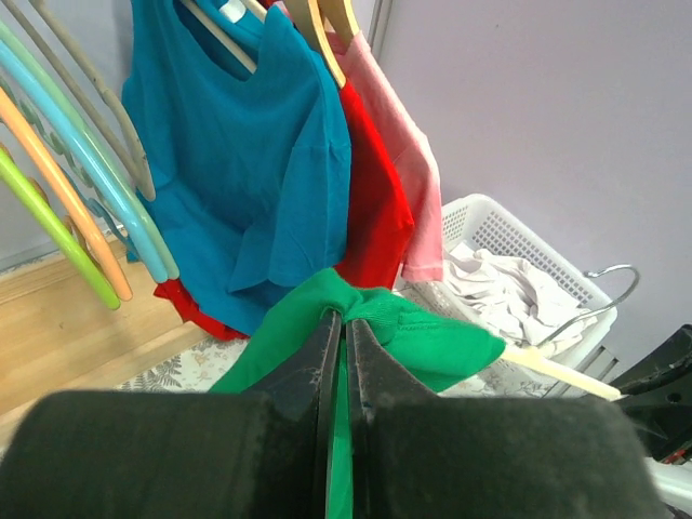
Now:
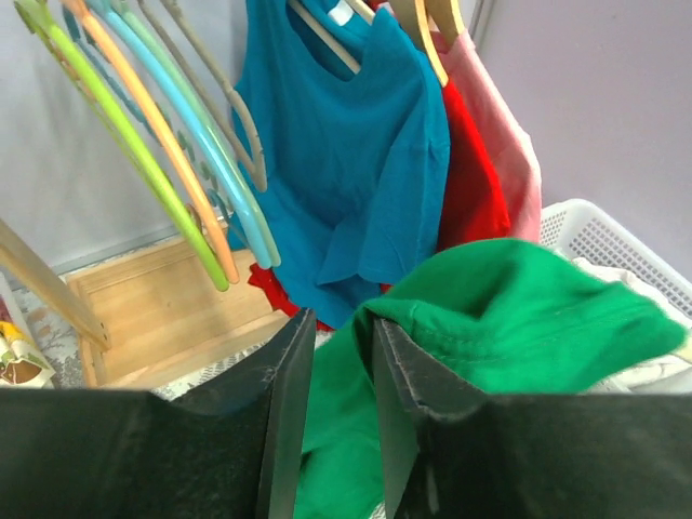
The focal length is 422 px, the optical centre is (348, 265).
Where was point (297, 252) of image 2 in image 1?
[206, 259]
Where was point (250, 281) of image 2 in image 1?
[156, 293]
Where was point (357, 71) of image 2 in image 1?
[253, 71]
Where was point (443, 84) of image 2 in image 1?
[341, 86]
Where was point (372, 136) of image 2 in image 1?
[273, 138]
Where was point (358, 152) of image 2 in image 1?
[261, 155]
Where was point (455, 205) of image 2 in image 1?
[361, 206]
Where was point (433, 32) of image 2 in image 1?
[328, 33]
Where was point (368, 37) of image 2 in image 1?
[262, 35]
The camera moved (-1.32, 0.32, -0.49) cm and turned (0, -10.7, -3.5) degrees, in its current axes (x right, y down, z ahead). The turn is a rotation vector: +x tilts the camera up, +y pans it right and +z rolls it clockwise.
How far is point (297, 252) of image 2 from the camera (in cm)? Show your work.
Same point in image 1: (206, 259)
Lens distortion: small
Without the rotation = (206, 259) rotated by (0, 10.7, 3.5) degrees = (290, 253)
Shift in x = 290 - 297 = -7 px, too small to triangulate
Depth ≈ 74.8 cm
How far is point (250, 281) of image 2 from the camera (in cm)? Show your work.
Same point in image 1: (156, 293)
Lens distortion: small
Without the rotation = (156, 293) rotated by (0, 10.7, 3.5) degrees = (243, 283)
Shift in x = 243 - 250 = -7 px, too small to triangulate
Depth ≈ 76.5 cm
